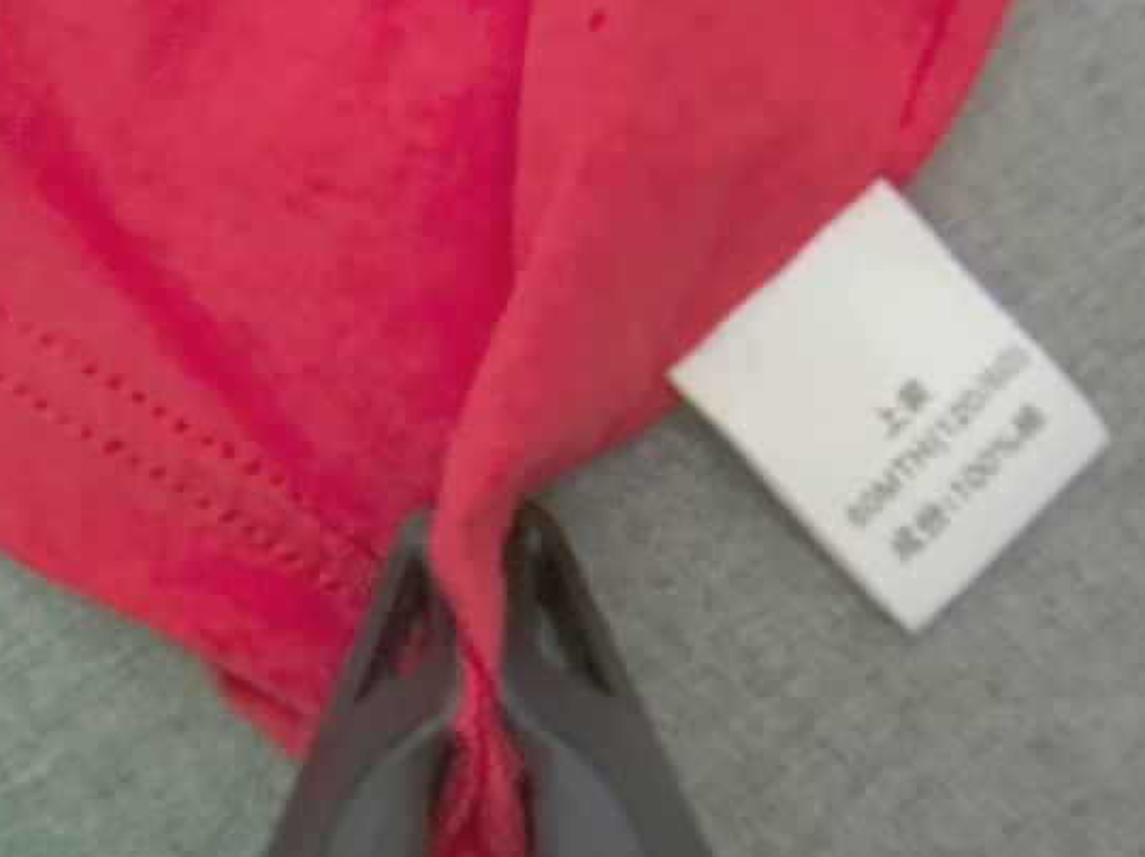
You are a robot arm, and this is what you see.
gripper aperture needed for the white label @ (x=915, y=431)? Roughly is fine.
about 3cm
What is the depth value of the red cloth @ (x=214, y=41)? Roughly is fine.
about 10cm
